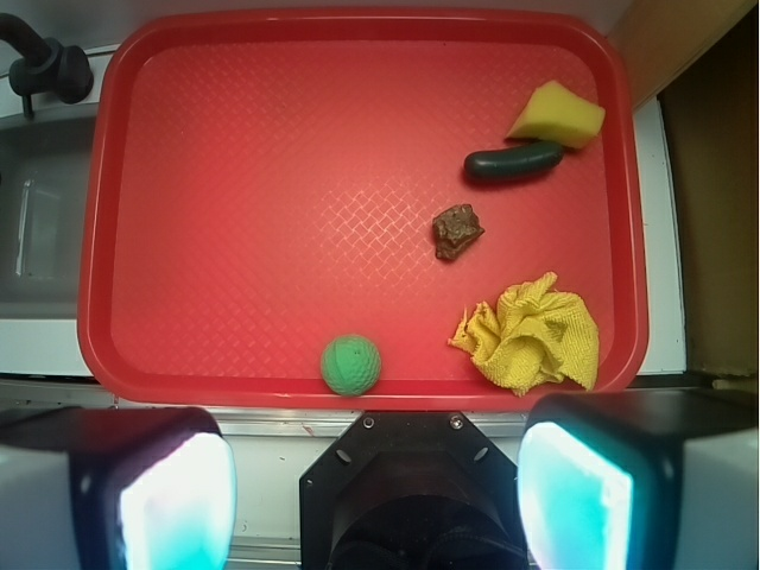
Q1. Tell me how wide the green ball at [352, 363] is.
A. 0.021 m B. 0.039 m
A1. B. 0.039 m

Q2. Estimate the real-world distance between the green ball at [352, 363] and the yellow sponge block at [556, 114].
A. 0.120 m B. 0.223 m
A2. B. 0.223 m

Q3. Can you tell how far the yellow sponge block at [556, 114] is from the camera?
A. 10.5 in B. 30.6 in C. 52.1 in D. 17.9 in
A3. A. 10.5 in

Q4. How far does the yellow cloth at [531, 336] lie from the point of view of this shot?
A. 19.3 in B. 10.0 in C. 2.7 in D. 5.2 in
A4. B. 10.0 in

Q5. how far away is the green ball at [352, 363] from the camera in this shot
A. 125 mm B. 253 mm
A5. B. 253 mm

